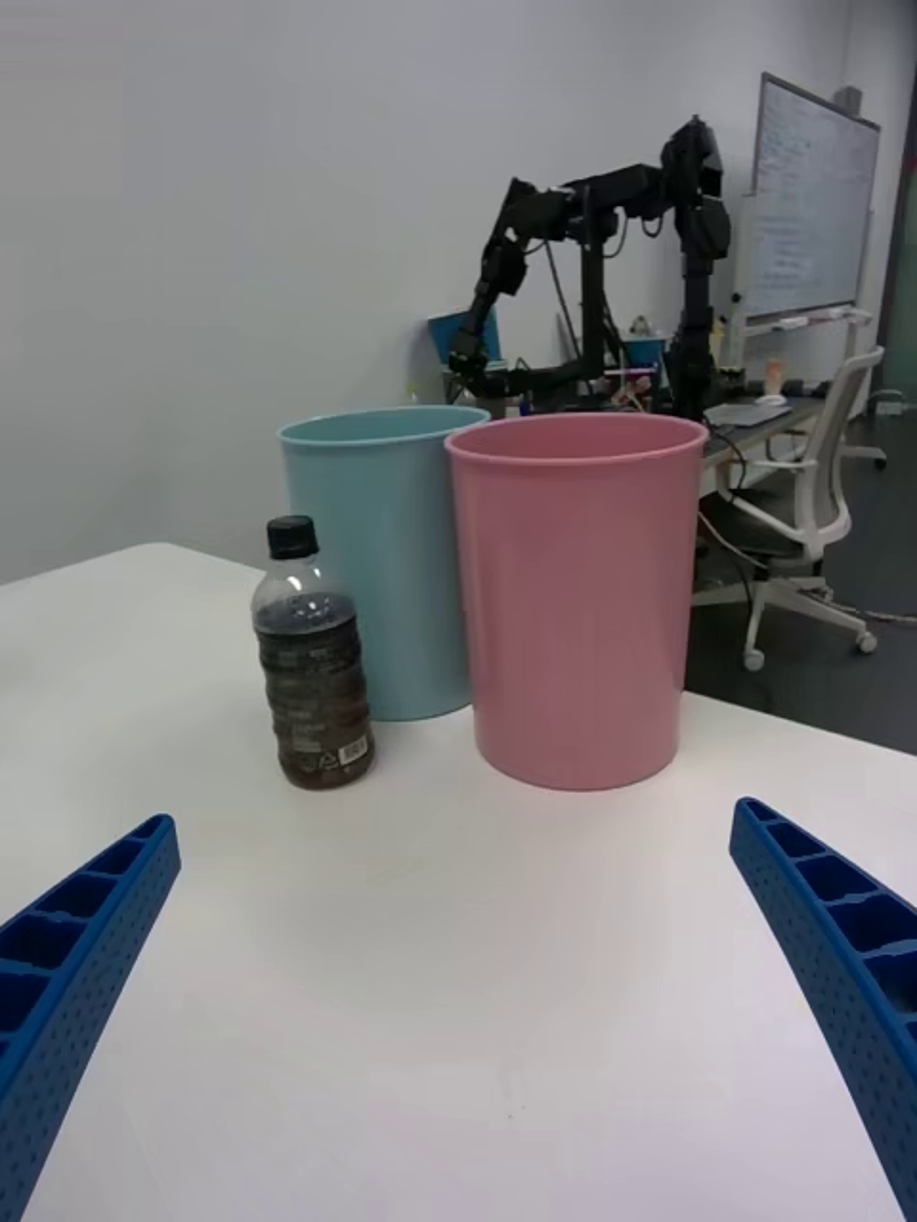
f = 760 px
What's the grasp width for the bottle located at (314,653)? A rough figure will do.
7 centimeters
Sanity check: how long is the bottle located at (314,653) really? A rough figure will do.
19 centimeters
